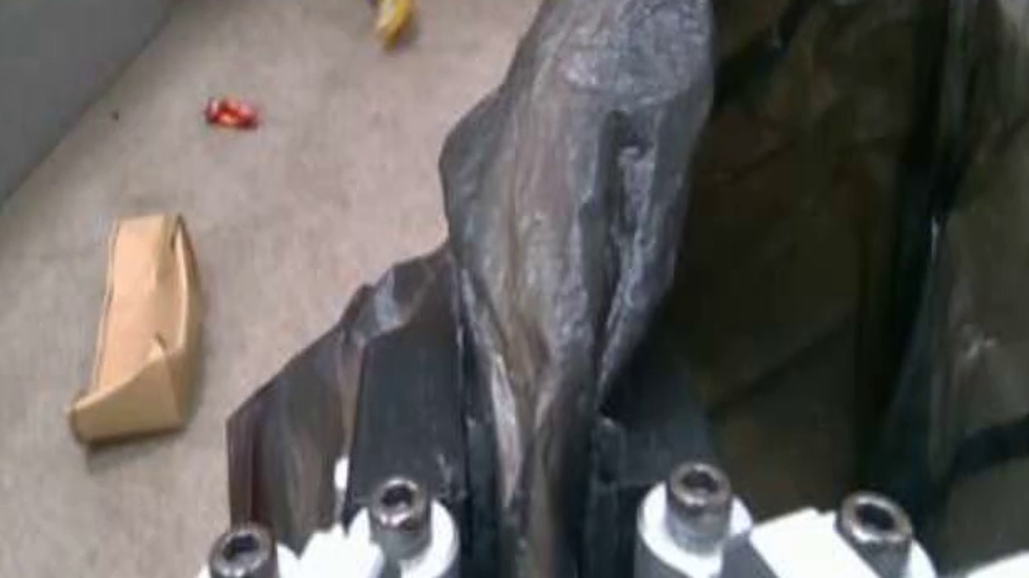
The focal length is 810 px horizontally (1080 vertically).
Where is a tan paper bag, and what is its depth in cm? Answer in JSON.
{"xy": [147, 342], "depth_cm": 65.6}
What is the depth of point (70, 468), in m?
0.633
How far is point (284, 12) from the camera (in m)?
1.177
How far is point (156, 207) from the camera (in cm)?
85.9
